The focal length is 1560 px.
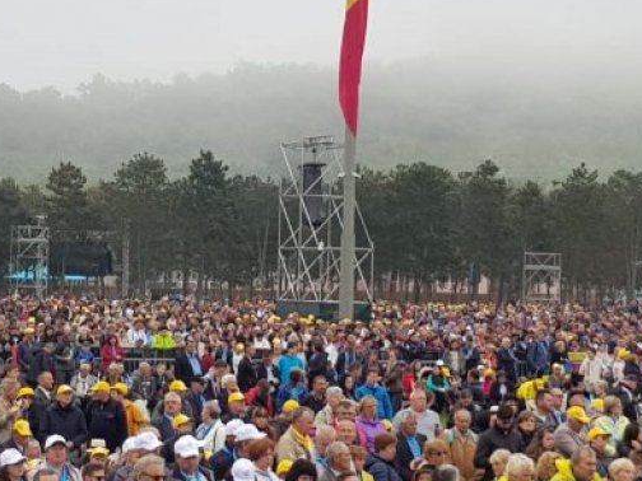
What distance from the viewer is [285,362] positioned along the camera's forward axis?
24.4 m

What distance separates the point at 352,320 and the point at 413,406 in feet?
70.9

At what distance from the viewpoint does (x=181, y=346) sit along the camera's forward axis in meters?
29.1

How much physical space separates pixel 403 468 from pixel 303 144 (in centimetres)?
3641

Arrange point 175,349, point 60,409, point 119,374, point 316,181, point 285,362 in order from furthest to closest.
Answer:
1. point 316,181
2. point 175,349
3. point 285,362
4. point 119,374
5. point 60,409

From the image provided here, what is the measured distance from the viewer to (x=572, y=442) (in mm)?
13586

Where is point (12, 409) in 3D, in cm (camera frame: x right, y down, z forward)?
(-312, 171, 1577)

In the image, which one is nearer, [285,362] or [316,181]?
[285,362]

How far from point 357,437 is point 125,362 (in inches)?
683

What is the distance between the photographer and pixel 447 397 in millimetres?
24924

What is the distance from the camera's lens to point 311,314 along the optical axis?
44660 millimetres

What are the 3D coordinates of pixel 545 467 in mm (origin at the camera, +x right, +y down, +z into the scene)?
(1679, 1699, 11588)

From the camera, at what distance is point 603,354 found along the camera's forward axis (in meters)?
29.4

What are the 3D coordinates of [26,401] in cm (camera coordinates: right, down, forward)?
(-308, 168, 1629)

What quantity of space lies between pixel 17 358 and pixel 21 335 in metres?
5.43

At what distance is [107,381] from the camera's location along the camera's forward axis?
63.5ft

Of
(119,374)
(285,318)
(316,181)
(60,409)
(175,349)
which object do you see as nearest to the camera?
(60,409)

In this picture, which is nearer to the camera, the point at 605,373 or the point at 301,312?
the point at 605,373

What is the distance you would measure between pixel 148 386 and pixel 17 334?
9.91 m

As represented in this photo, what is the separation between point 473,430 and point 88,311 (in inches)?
1069

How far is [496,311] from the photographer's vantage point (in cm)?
6667

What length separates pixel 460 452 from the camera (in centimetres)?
1433
